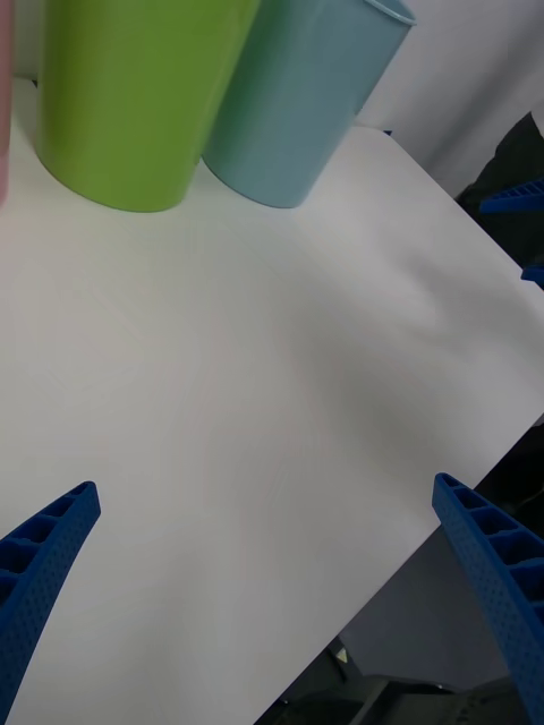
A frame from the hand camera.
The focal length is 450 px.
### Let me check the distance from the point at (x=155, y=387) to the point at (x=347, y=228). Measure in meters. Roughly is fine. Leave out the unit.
0.40

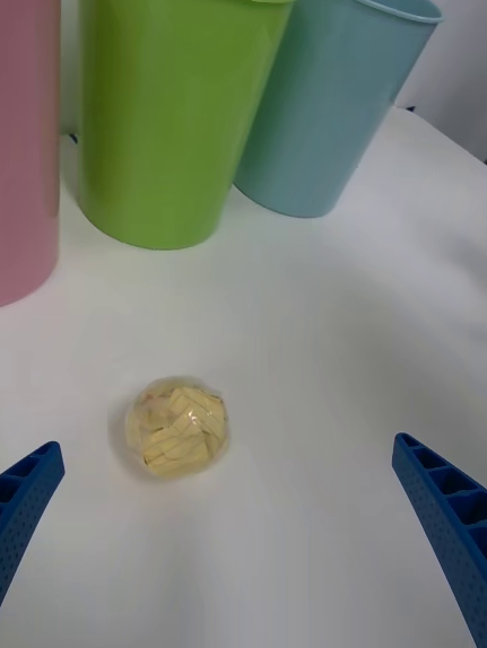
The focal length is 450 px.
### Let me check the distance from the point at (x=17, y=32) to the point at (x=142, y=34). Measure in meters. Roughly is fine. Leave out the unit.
0.10

